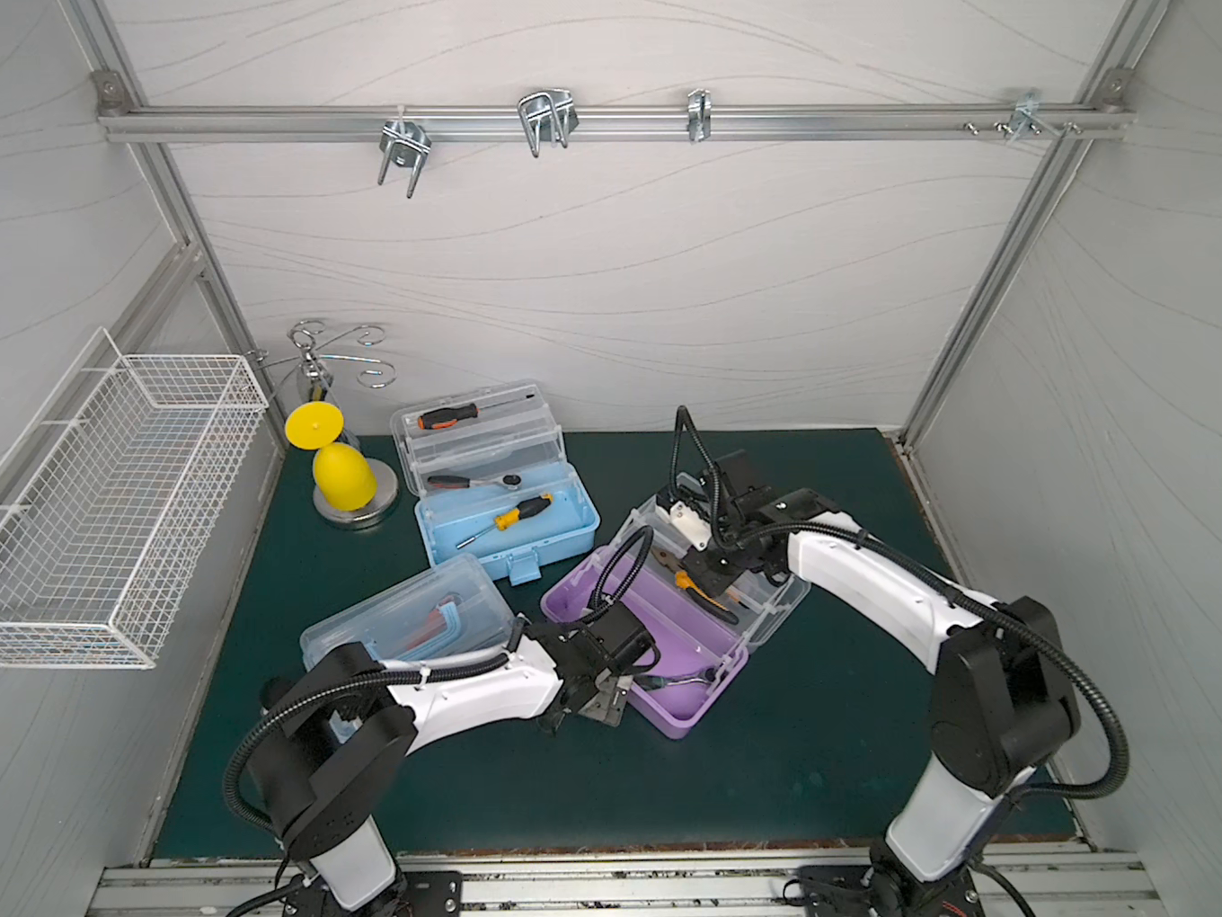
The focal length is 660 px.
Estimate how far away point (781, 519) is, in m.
0.65
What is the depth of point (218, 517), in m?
0.72
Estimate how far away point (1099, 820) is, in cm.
86.2
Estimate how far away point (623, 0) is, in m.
0.74
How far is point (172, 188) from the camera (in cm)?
87.7
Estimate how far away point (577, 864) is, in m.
0.79
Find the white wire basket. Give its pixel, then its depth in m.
(88, 537), 0.698 m
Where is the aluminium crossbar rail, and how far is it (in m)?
(605, 120), 0.799 m
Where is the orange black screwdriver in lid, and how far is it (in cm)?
(434, 420), 105.9 cm
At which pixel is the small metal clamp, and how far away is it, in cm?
(699, 118), 80.5 cm
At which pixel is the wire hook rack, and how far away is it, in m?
(316, 359), 0.920 m
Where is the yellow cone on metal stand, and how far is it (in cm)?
(349, 487), 96.8 cm
